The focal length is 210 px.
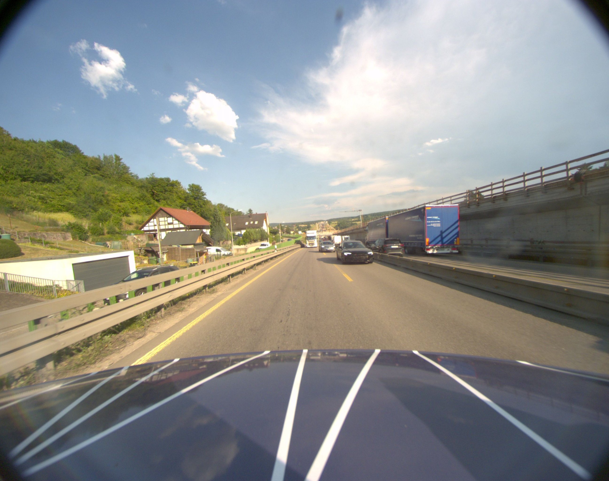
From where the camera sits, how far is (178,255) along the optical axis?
1065 inches

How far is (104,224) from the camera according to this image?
3621 cm

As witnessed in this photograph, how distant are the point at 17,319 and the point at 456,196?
107ft

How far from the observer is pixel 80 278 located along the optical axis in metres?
14.5

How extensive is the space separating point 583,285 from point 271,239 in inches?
2306

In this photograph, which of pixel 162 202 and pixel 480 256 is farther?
pixel 162 202

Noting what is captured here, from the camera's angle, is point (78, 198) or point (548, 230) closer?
point (548, 230)

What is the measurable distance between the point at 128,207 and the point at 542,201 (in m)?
71.7

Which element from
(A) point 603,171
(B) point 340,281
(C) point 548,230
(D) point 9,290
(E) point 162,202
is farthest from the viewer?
(E) point 162,202

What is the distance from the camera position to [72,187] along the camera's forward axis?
1672 inches

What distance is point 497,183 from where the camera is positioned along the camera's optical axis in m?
17.2

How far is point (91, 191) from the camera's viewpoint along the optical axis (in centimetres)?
4258

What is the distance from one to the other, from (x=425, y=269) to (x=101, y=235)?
144ft

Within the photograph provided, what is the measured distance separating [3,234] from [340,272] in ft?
121

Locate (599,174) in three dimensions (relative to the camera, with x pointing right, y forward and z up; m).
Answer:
(15.48, 11.26, 3.62)

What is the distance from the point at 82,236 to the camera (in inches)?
1164

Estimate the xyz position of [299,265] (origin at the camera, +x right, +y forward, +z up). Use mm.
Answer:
(-434, 14173, -1479)

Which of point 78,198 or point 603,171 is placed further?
point 78,198

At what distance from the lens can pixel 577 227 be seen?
13192 millimetres

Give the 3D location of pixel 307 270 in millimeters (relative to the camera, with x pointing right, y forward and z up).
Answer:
(79, 11666, -1495)

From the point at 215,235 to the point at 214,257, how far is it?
12933mm

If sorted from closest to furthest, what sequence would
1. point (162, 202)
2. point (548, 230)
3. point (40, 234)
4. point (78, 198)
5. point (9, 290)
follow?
1. point (9, 290)
2. point (548, 230)
3. point (40, 234)
4. point (78, 198)
5. point (162, 202)

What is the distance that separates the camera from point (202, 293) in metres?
6.49
